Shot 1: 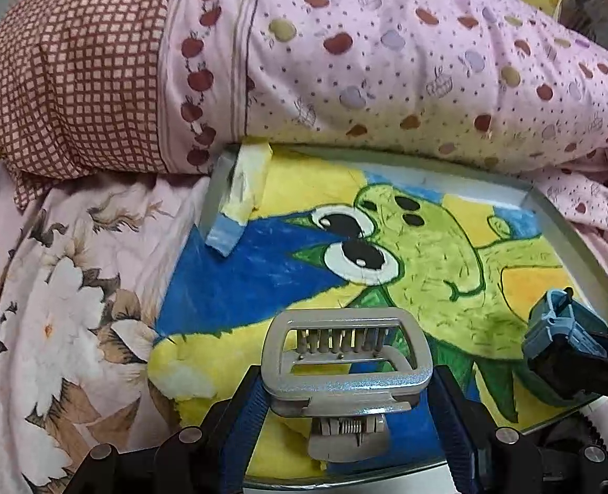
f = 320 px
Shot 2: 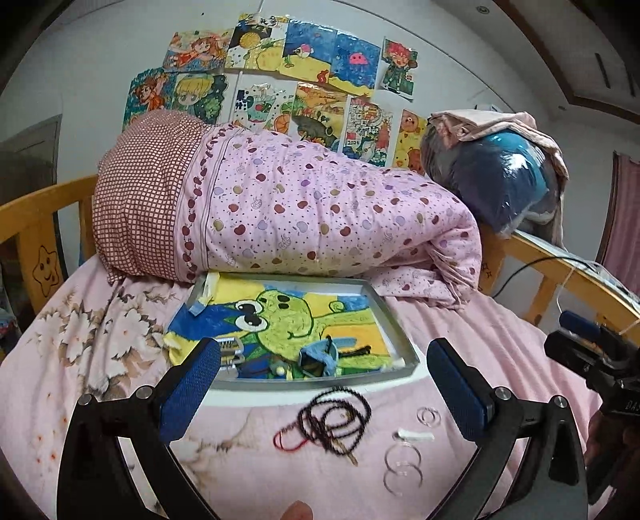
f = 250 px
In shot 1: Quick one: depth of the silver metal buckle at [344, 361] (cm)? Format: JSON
{"answer_cm": 11.5}
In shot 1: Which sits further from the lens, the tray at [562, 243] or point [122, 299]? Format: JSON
{"answer": "tray at [562, 243]"}
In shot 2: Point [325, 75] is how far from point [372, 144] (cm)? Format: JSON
{"answer_cm": 43.8}
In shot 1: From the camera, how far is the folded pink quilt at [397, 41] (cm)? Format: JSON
{"answer_cm": 19.5}
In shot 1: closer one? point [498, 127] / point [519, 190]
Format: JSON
{"answer": "point [498, 127]"}
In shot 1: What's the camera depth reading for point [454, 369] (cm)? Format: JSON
{"answer_cm": 16.7}
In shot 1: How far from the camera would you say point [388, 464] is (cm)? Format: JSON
{"answer_cm": 12.2}
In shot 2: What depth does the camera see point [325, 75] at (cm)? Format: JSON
{"answer_cm": 90.5}
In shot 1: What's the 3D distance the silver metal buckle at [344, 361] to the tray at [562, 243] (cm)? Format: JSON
{"answer_cm": 31.1}
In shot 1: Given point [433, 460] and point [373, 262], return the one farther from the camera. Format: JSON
{"answer": "point [373, 262]"}
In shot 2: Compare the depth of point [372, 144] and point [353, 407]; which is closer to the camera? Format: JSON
{"answer": "point [353, 407]"}
